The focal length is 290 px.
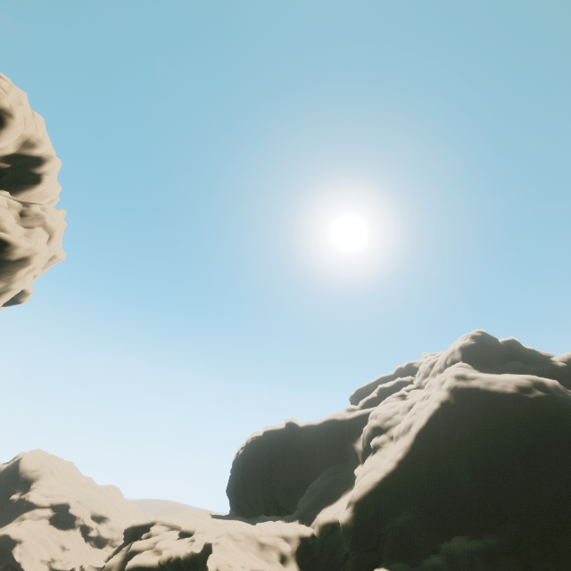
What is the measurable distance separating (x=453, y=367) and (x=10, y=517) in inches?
3661

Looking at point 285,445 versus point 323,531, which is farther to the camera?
point 285,445

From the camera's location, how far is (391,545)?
19.6 m

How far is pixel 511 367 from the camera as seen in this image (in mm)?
35406

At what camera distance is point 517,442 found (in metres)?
22.4

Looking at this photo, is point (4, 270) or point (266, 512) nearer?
point (4, 270)

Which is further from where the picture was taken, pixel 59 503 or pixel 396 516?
pixel 59 503

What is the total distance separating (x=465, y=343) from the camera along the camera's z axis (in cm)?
3938

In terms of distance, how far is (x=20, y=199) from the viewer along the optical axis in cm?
2708

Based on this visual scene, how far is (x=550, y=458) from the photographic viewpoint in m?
21.0

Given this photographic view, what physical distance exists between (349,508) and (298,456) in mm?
19507

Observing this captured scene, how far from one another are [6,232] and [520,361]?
5655 cm

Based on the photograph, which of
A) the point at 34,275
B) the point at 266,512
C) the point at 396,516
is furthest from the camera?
the point at 266,512

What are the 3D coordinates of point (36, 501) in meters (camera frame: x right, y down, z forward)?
(-56.39, 48.93, 64.56)

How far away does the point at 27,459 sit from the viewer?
7450cm

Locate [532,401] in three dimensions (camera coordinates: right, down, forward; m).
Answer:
(21.18, 10.00, 24.52)

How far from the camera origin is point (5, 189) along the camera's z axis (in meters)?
25.6

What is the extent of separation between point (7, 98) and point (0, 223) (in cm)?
979

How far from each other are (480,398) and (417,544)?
13.8 m

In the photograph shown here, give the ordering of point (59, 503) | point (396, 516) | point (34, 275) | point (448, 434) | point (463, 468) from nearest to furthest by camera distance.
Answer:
point (396, 516), point (463, 468), point (448, 434), point (34, 275), point (59, 503)

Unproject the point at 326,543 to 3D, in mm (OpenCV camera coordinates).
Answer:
(3376, 21020, 23234)

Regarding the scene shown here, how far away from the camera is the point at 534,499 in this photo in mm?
20594

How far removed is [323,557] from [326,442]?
17.5 m
